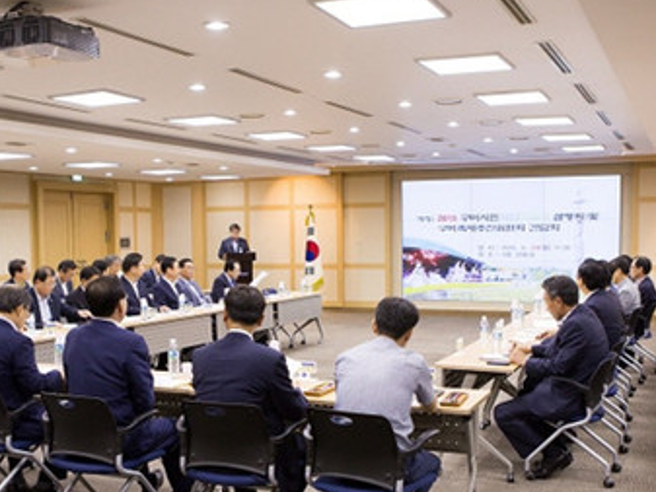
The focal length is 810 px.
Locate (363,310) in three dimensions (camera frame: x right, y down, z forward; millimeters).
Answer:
(713, 1317, 16546)

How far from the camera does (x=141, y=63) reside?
6184 mm

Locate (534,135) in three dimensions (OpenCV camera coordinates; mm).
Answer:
(2778, -1486, 11120)

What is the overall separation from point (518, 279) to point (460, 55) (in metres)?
10.4

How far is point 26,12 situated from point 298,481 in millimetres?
2925

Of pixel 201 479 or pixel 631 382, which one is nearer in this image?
pixel 201 479

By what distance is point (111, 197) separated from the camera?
16883 millimetres

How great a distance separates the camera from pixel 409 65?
635 cm

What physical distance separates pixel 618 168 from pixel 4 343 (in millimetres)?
12933

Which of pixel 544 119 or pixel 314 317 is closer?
pixel 544 119

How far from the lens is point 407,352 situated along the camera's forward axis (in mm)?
3750

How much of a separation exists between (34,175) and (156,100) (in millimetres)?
8070

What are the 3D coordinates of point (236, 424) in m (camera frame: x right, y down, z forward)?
(-0.42, 0.81, 3.64)

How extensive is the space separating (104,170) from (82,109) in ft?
19.7

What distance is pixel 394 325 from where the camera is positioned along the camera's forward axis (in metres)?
3.75

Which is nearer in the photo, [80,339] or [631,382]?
[80,339]

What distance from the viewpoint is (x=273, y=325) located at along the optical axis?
10622mm

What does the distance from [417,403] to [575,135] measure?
8071 millimetres

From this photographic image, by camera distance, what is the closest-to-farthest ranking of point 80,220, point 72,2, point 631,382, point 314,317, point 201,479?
point 201,479, point 72,2, point 631,382, point 314,317, point 80,220

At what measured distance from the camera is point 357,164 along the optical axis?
15.7 meters

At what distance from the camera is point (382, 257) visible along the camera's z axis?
16.7 meters

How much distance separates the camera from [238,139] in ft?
37.4

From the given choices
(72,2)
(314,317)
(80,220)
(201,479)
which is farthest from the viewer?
(80,220)
